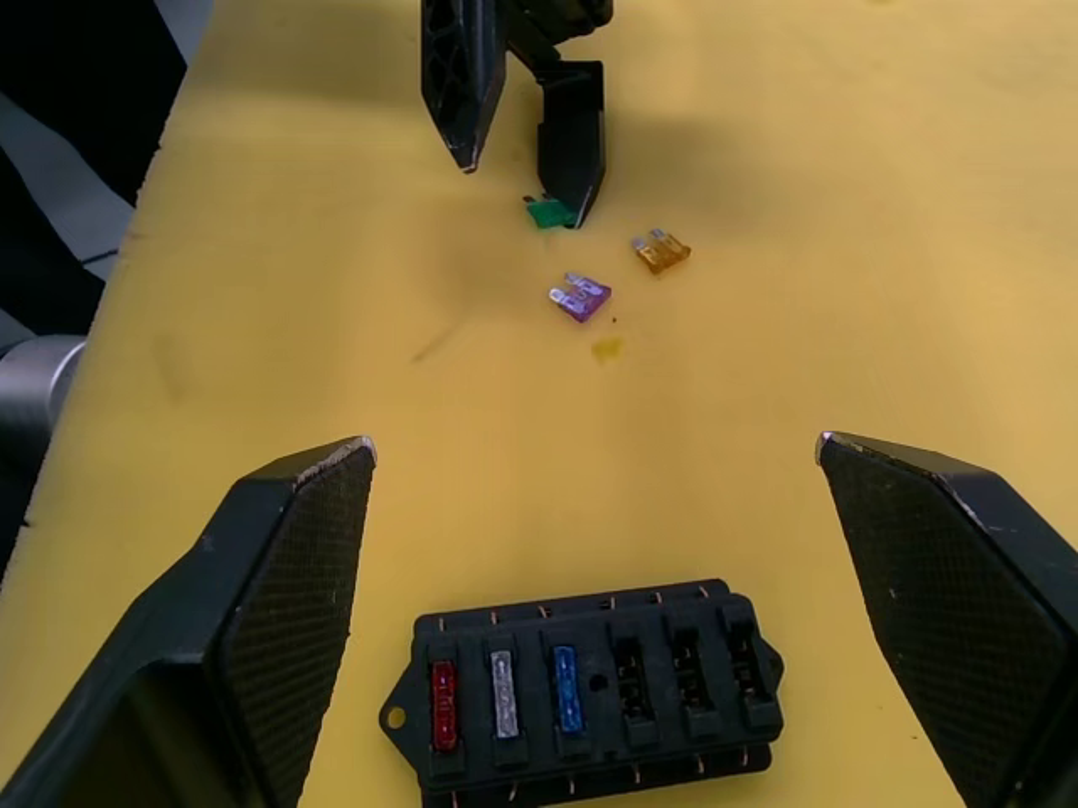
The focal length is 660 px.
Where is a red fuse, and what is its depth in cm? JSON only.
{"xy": [443, 674], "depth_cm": 15.7}
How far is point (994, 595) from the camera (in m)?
0.065
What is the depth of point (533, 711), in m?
0.157
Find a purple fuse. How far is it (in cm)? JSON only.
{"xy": [581, 298], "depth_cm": 24.4}
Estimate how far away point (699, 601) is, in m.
0.175
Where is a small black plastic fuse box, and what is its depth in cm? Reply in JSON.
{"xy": [544, 702], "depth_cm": 15.8}
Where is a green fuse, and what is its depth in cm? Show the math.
Position in the image: (548, 211)
Endpoints: (529, 212), (573, 212)
Size in pixels = 573 − 529 = 44 px
Real size ≈ 1.8 cm
Distance = focal length × real size / size in pixels = 660 × 1.8 / 44 = 27.0 cm
